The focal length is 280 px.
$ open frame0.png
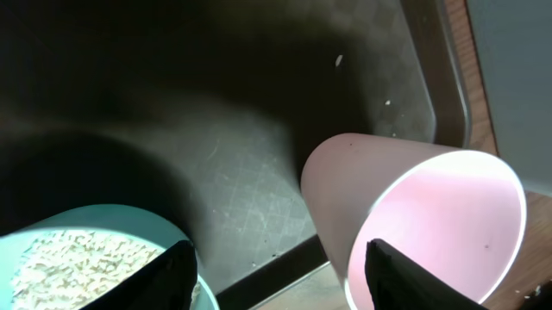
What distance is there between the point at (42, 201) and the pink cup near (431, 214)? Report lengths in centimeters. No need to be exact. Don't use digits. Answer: Twenty centimetres.
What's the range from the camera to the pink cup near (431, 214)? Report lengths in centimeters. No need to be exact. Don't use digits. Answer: Fourteen centimetres.
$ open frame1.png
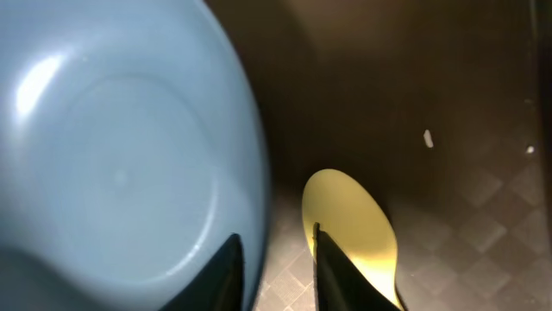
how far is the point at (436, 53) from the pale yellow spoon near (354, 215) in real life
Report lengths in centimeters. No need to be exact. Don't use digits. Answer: Seven centimetres.
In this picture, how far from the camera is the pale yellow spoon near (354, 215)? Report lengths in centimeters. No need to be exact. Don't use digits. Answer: Twelve centimetres.
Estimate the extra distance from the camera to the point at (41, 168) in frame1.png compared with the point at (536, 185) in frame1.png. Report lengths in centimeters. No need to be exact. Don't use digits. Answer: Six centimetres.
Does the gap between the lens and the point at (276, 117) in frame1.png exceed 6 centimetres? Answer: Yes.
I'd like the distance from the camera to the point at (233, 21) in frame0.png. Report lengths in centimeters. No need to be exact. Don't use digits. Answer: Fourteen centimetres.
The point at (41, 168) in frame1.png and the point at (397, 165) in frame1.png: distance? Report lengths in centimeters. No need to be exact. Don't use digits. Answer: Twenty centimetres.
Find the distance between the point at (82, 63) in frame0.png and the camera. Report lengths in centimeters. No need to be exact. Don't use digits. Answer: Thirteen centimetres.
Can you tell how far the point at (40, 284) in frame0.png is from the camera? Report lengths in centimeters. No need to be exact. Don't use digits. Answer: Fourteen centimetres.
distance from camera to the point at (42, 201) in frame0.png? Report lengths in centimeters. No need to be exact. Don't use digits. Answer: Fourteen centimetres.
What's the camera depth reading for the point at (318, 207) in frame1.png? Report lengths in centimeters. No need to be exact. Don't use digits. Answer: Twelve centimetres.
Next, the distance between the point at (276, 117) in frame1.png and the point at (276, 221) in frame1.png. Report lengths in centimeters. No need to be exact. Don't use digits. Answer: Five centimetres.
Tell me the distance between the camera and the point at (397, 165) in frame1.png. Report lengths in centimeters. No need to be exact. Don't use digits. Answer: Twelve centimetres.
